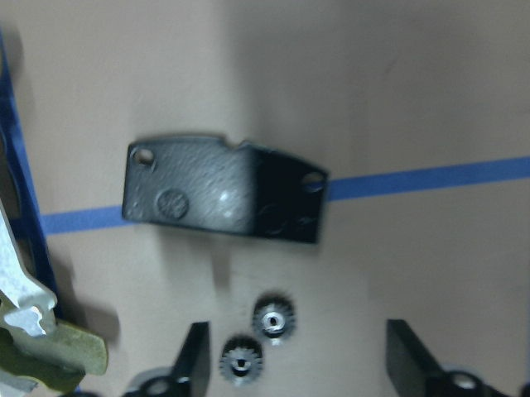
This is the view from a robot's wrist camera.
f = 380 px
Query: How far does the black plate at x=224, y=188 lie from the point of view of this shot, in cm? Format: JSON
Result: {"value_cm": 16.7}
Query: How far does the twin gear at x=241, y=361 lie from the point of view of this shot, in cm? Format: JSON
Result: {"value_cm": 19.1}
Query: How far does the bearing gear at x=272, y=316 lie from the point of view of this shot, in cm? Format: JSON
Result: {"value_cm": 18.8}
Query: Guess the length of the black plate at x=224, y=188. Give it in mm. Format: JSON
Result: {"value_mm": 87}
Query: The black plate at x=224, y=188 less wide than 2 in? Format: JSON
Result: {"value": true}
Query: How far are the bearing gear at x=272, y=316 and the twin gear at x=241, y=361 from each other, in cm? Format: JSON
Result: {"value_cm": 2.8}
